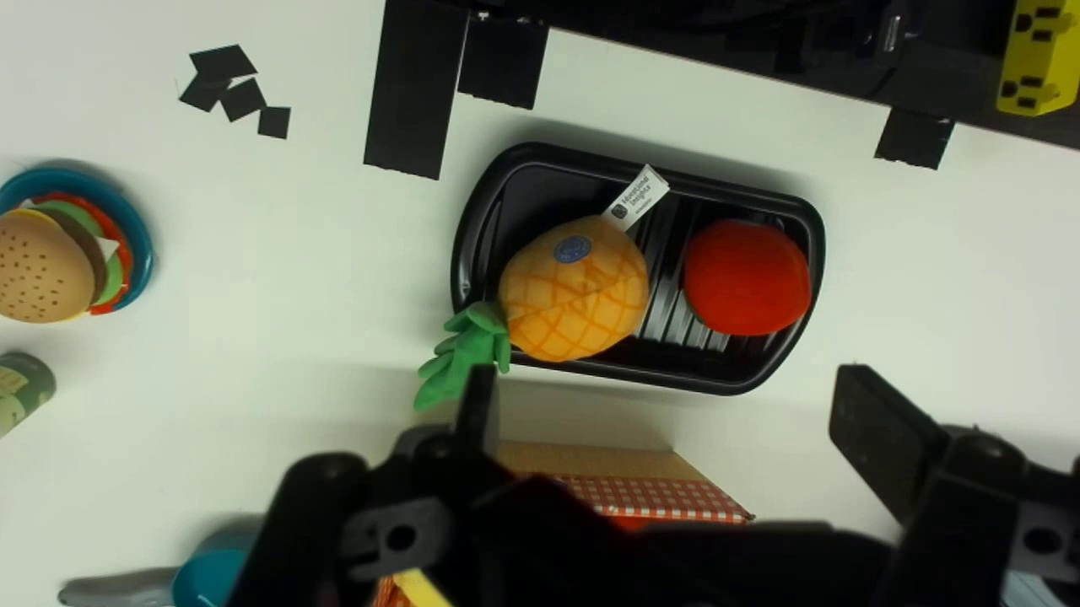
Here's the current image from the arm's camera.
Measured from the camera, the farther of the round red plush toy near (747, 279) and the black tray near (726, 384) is the black tray.
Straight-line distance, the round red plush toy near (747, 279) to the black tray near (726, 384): 10.9 centimetres.
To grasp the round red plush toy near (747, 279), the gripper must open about 7.9 centimetres.
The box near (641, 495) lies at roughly 43.0 centimetres from the camera.
